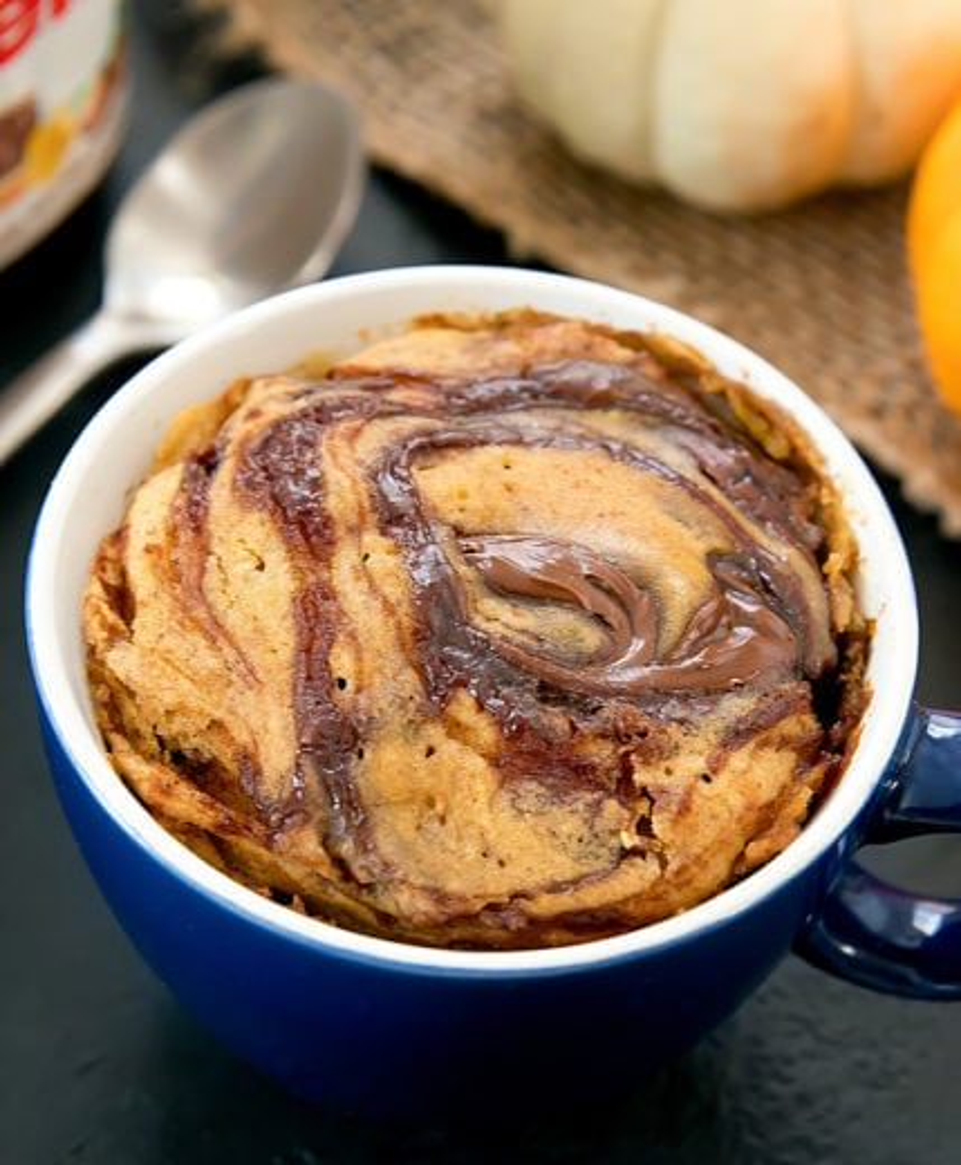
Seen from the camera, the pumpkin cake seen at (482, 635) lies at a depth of 13.0 inches.
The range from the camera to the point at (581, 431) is 13.9 inches.
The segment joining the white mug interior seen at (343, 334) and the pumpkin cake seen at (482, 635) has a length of 2.2 inches.
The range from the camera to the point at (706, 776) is 12.8 inches.
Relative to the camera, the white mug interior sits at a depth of 14.7 inches.
